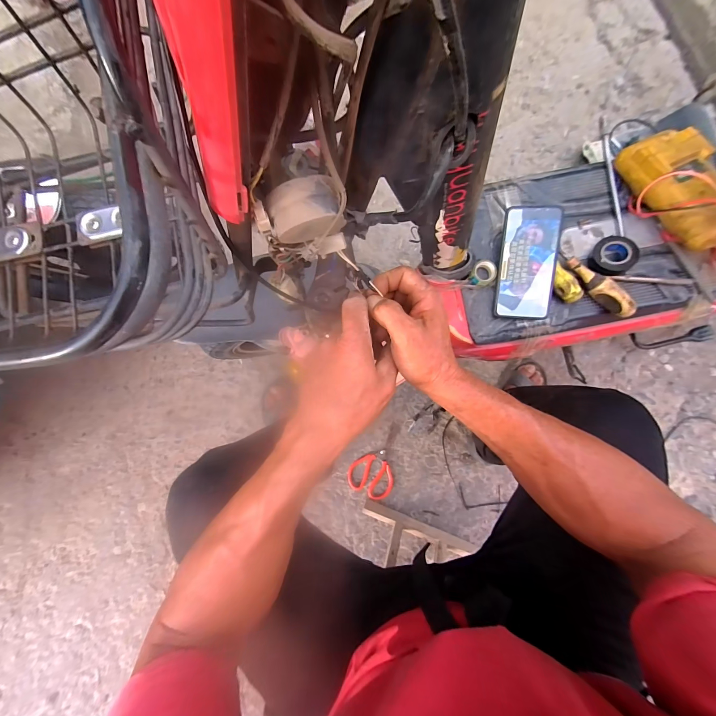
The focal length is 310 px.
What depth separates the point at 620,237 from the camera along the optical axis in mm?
462

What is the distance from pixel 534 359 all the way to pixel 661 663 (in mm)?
707

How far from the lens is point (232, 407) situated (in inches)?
34.26

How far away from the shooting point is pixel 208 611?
265 mm

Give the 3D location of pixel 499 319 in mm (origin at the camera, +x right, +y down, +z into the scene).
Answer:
(222, -60, 485)

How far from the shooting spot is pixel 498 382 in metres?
0.814

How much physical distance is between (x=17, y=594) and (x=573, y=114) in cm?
209.5

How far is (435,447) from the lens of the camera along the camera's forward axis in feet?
2.706

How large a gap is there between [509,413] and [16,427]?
1326mm

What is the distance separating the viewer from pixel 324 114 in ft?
0.534

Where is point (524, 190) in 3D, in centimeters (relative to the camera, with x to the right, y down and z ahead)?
(27.0, -27.1, 50.0)

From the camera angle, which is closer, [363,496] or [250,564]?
[250,564]

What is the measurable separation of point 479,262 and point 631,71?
101.0 cm

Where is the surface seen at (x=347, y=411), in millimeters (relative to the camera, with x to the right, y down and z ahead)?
(-8, 45, 259)

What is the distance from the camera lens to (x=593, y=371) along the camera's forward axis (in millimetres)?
818

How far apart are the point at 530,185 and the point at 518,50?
86.7cm

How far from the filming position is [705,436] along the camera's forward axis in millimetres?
785

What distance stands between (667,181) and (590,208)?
0.092 meters

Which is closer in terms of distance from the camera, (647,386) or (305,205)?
(305,205)

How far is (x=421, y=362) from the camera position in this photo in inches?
11.01

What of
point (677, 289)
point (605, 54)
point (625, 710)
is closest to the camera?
point (625, 710)

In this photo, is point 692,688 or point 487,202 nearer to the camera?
point 692,688

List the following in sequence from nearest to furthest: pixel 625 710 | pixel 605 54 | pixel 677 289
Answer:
pixel 625 710 < pixel 677 289 < pixel 605 54
